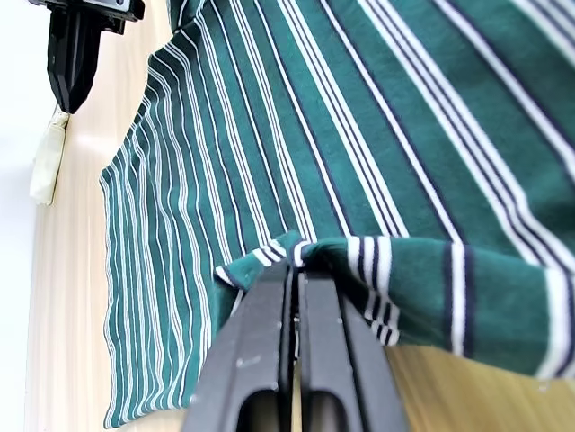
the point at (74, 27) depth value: 21 cm
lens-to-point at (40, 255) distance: 66 cm
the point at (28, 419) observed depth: 55 cm
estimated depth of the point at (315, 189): 13 cm
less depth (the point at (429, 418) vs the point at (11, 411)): the point at (429, 418)
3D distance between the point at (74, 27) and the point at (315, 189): 24 cm
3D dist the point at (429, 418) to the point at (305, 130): 14 cm
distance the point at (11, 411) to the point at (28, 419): 4 cm
